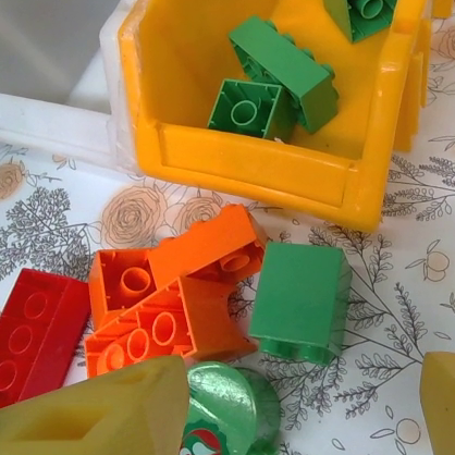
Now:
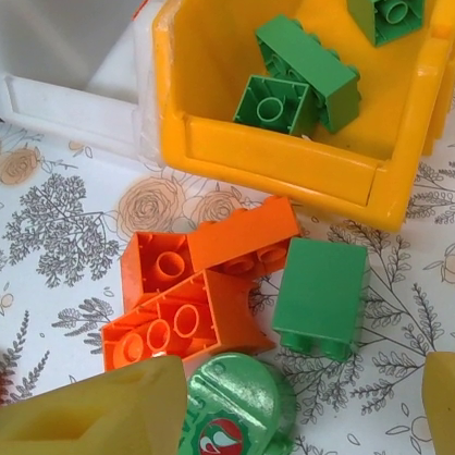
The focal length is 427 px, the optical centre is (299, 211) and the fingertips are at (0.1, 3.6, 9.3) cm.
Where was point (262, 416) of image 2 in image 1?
[241, 425]
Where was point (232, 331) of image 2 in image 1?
[210, 337]
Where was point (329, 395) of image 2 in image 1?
[312, 399]
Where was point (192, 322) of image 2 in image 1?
[169, 330]
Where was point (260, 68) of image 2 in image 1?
[237, 70]
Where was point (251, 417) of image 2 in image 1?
[230, 426]
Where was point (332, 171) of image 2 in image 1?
[305, 173]
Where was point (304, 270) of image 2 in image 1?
[279, 275]
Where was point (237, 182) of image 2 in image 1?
[214, 188]
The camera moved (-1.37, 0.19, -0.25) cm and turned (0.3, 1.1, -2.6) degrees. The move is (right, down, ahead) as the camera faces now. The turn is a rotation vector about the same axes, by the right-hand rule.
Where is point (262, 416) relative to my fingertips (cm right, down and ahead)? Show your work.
Match in image 1: (241, 425)
Lens distortion: small
With the camera's turn undone = (241, 425) rotated by (-0.3, -1.1, 2.6) degrees = (223, 425)
Shift in x = 223 - 262 = -39 px
Pixels from centre = 223 - 299 = -76 px
Depth = (focal length × move right - pixels from centre × move ahead) / shift = (427 × (-1.37) - (-76) × (-0.25)) / (-39) = (-584.99 - 19) / (-39) = -603.99 / (-39) = 15.5 cm
Right of the camera = (x - centre x) × depth / focal length = (262 - 299) × 15.5 / 427 = -1.3 cm
Down from the camera = (y - centre y) × depth / focal length = (416 - 211) × 15.5 / 427 = 7.4 cm
Offset = (right, down, depth) - fingertips = (-1.3, 7.4, 15.5) - (0.1, 3.6, 9.3) = (-1.4, 3.8, 6.2) cm
Between the fingers? no
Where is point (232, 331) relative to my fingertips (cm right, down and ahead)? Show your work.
Match in image 1: (210, 337)
Lens distortion: small
With the camera's turn undone = (210, 337) rotated by (-0.3, -1.1, 2.6) degrees = (196, 336)
Shift in x = 196 - 232 = -36 px
Pixels from centre = 196 - 299 = -103 px
Depth = (focal length × move right - pixels from centre × move ahead) / shift = (427 × (-1.37) - (-103) × (-0.25)) / (-36) = (-584.99 - 25.75) / (-36) = -610.74 / (-36) = 17.0 cm
Right of the camera = (x - centre x) × depth / focal length = (232 - 299) × 17.0 / 427 = -2.7 cm
Down from the camera = (y - centre y) × depth / focal length = (331 - 211) × 17.0 / 427 = 4.8 cm
Offset = (right, down, depth) - fingertips = (-2.7, 4.8, 17.0) - (0.1, 3.6, 9.3) = (-2.8, 1.2, 7.7) cm
Between the fingers? no
